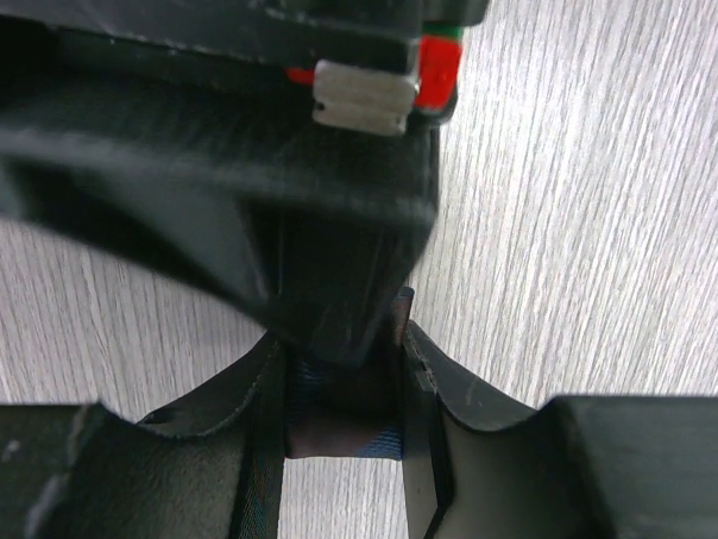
Query: Does the surface at <510, 185> lie farther from the camera than the surface at <245, 424>?
[A] No
[B] Yes
Result: B
Query: What's the distance from my viewpoint to the surface at <648, 314>?
[A] 90.5 cm
[B] 50.7 cm
[C] 15.9 cm
[D] 28.4 cm
Result: C
Query: How far off is the surface at <426, 437> from whoever took this picture?
[A] 9.0 cm
[B] 13.9 cm
Result: A
Query: Given the surface at <625, 0> and the surface at <205, 257>, return the one farther from the camera.
[A] the surface at <205, 257>
[B] the surface at <625, 0>
Result: B
Query: Quick check: how far is the surface at <245, 424> from the surface at <648, 314>?
[A] 14.6 cm
[B] 23.4 cm
Result: A
